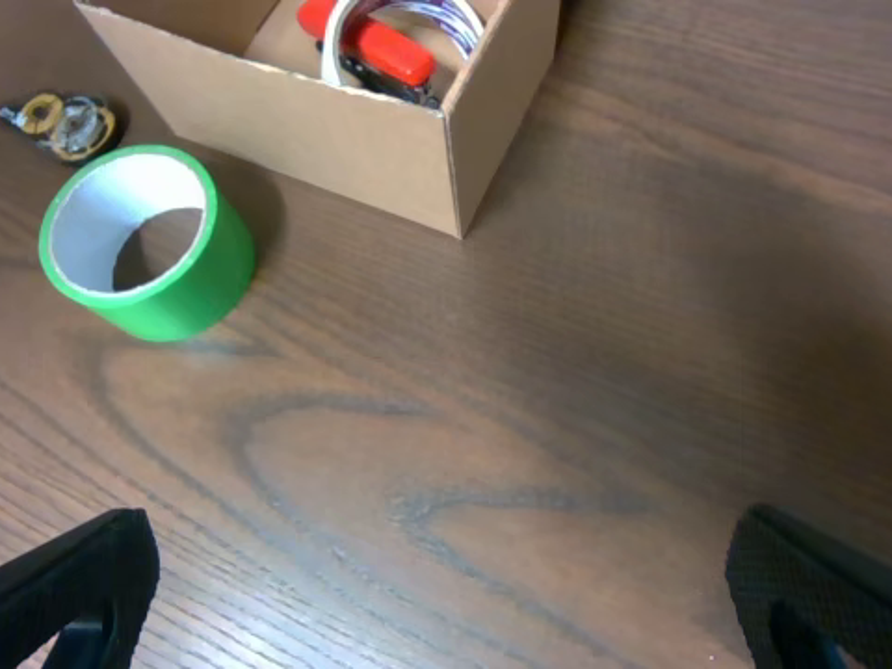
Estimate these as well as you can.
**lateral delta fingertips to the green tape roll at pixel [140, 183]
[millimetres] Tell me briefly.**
160 millimetres to the left or so.

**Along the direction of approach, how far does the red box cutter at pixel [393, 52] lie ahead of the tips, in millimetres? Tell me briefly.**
278 millimetres from the fingertips.

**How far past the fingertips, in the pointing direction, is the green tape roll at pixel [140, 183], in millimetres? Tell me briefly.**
That'd be 249 millimetres.

